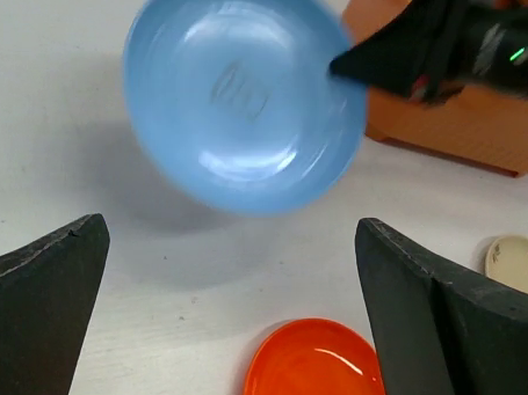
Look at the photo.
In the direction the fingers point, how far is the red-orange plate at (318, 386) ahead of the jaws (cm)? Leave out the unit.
2.8
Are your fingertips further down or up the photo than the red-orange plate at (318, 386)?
up
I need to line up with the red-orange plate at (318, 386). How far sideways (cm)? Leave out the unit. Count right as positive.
6.9
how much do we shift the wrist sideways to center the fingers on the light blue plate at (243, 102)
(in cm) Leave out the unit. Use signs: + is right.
0.2
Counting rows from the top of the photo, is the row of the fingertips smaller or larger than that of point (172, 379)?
smaller
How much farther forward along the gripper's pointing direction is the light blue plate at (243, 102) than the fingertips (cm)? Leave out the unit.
20.2
